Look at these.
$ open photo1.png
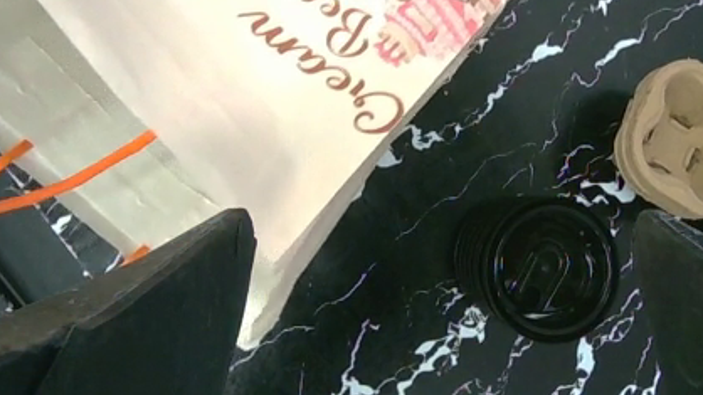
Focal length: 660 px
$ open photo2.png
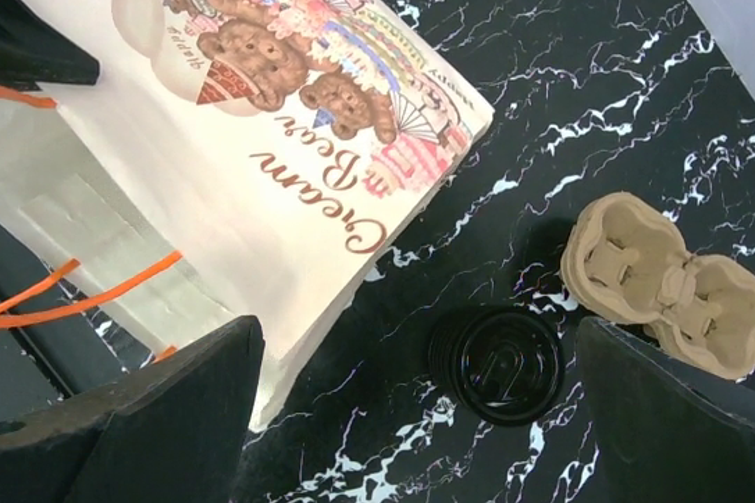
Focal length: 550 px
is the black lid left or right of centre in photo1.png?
right
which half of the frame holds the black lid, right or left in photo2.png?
right
